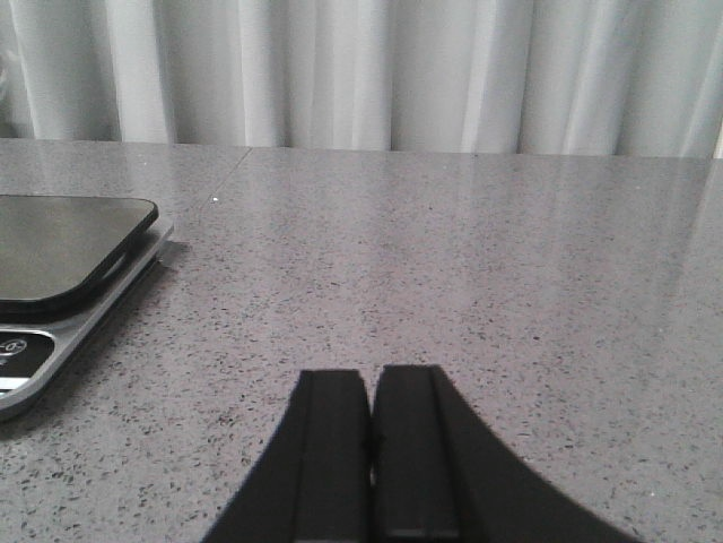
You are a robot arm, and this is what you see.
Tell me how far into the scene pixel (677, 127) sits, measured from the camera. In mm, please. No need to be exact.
686mm.
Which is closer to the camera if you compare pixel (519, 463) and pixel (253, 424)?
Pixel (519, 463).
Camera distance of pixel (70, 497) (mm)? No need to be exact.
206mm.
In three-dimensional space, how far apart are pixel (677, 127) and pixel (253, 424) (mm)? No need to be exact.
663mm.
